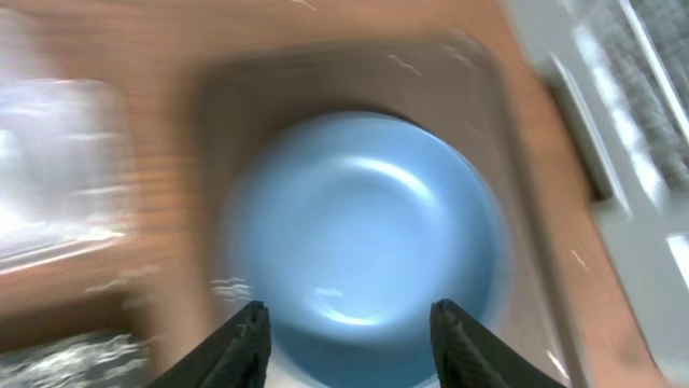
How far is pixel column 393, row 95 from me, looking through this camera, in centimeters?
I'd estimate 33.0 cm.
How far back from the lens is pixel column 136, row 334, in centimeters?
About 26.0 cm from the camera.
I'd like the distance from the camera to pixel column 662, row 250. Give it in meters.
0.289 m, roughly.
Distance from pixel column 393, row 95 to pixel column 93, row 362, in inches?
12.8 in
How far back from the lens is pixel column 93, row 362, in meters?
Roughly 0.252 m from the viewpoint.
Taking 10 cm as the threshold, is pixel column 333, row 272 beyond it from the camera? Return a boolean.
True
